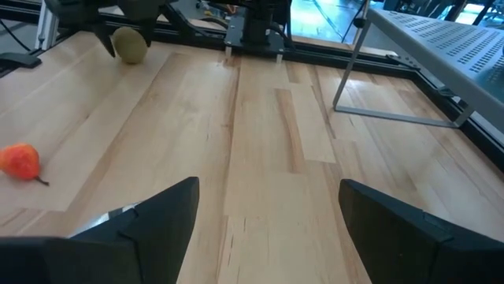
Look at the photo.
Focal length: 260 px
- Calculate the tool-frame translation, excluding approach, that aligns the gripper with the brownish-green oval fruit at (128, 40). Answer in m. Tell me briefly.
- Go 0.21m to the left and 0.07m up.
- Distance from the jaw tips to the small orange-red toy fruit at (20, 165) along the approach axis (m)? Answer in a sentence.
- The gripper's remaining advance to be level with the small orange-red toy fruit at (20, 165) is 0.12m.
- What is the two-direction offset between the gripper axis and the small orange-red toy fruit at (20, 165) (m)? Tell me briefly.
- You'd move 0.22m to the left and 0.05m down.
